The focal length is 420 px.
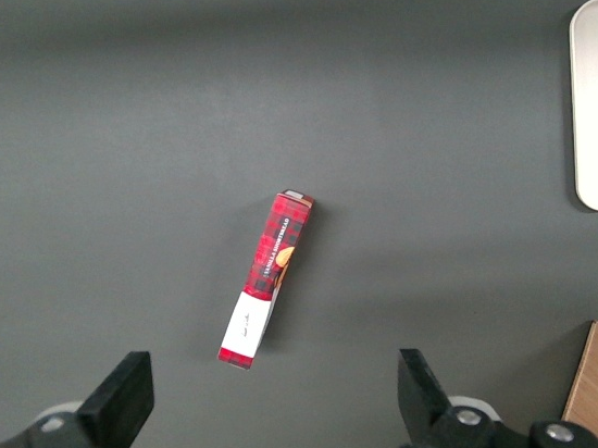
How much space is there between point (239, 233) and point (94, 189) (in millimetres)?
206

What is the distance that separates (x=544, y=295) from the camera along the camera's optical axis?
56.0cm

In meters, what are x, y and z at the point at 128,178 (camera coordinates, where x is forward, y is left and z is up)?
(0.566, 0.228, 0.061)

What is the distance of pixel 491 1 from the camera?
0.52 m

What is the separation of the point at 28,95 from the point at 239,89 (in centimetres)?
28.3

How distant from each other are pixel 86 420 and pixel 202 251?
18.79 inches

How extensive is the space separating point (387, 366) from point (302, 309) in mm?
150

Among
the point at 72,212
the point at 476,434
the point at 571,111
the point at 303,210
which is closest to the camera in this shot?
the point at 476,434

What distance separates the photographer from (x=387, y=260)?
22.16 inches

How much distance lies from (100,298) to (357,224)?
0.37 metres

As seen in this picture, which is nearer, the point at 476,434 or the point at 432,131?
the point at 476,434

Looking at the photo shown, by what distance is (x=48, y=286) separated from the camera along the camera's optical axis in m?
0.59

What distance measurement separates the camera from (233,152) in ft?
1.82

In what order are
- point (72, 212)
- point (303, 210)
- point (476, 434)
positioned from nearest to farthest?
1. point (476, 434)
2. point (303, 210)
3. point (72, 212)

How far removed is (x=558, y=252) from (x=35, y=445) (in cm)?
60.9

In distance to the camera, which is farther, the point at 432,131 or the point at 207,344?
the point at 207,344

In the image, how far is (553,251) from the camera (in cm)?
55.1

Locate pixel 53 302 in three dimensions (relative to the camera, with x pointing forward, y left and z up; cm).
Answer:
(59.2, 34.3, -11.0)

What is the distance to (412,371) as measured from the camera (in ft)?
0.40

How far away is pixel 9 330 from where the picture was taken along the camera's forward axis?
600 mm

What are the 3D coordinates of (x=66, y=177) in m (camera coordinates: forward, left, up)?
(0.570, 0.314, 0.063)

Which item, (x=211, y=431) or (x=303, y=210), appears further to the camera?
(x=211, y=431)

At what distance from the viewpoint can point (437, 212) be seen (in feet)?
1.81
